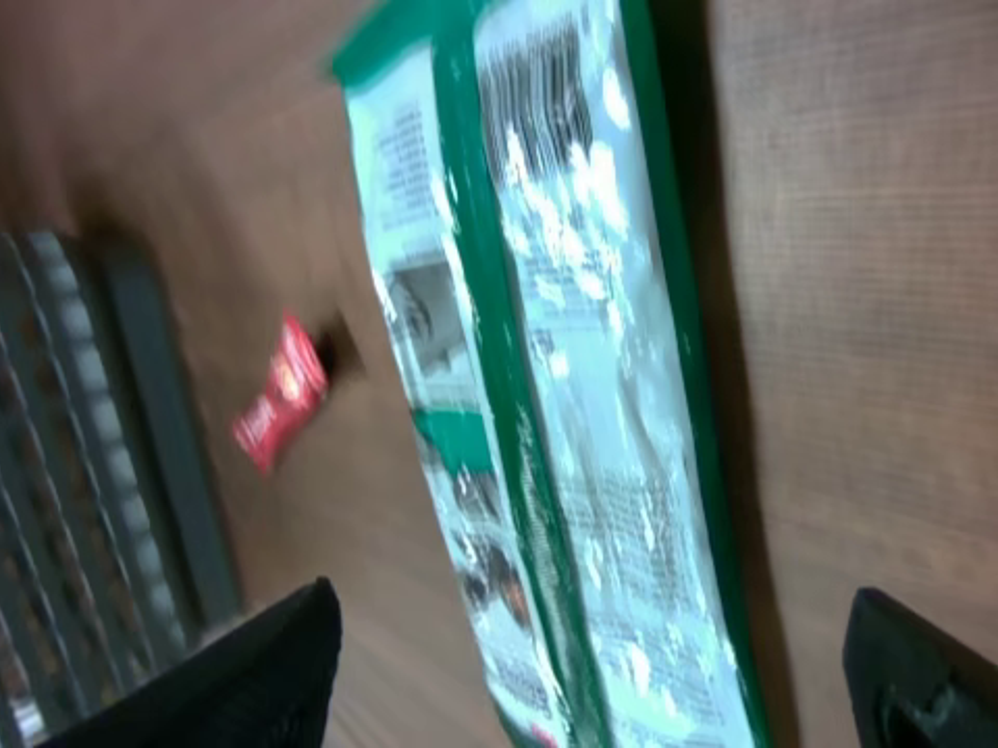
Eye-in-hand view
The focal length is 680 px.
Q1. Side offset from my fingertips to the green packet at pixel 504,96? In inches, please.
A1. left: 0.9 inches

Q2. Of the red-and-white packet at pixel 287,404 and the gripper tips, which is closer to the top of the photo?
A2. the red-and-white packet at pixel 287,404

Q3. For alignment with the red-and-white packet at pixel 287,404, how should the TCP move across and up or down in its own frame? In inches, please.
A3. left: 5.9 inches; down: 3.1 inches

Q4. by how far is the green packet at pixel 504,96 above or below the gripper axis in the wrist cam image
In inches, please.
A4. up: 2.5 inches

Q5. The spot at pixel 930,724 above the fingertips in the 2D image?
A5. no

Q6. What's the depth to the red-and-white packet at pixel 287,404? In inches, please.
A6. about 12.9 inches

